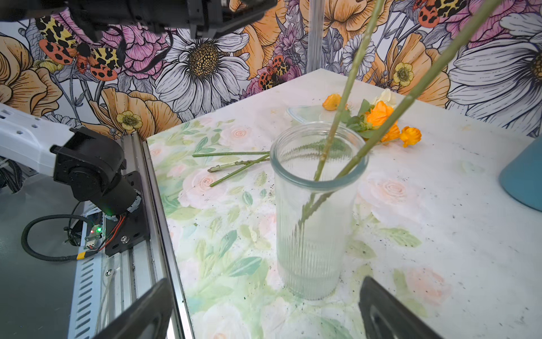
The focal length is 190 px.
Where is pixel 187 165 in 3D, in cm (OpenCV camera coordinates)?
(-19.1, -3.2, 46.6)

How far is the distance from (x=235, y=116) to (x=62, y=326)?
1.775ft

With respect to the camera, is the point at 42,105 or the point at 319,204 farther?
the point at 42,105

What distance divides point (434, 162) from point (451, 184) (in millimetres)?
55

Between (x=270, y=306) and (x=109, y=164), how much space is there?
12.21 inches

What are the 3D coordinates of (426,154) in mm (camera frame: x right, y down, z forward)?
(335, -49, 393)

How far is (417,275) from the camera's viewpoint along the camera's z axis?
25.3cm

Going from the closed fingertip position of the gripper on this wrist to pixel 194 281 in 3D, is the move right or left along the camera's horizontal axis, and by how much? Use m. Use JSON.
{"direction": "left", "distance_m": 0.106}

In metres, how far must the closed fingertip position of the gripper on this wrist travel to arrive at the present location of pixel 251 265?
0.209

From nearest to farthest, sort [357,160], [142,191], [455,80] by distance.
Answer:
[357,160] < [142,191] < [455,80]

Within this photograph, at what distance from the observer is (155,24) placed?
203mm

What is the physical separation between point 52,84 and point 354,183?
70.4 centimetres

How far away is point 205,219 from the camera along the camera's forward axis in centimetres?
35.4

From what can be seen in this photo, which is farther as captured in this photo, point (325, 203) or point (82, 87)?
point (82, 87)

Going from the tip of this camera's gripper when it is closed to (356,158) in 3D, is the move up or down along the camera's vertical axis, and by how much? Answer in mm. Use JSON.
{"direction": "up", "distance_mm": 62}

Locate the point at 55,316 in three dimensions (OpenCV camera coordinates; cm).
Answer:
(-30.6, 18.5, 27.3)

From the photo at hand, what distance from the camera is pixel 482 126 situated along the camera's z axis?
0.429 metres

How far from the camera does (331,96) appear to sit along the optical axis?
0.523 m

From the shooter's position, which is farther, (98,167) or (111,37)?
(111,37)

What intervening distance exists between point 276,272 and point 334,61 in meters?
0.773

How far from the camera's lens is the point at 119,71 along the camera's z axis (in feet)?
1.677

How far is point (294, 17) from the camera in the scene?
678 mm

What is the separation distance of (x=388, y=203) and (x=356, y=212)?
0.059 meters

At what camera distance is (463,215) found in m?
0.298

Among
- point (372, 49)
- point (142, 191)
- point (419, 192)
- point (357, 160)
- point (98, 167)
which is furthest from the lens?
point (372, 49)

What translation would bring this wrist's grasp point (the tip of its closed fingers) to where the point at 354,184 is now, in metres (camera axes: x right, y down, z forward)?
(0.059, -0.047, 0.030)

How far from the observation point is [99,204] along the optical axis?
0.334m
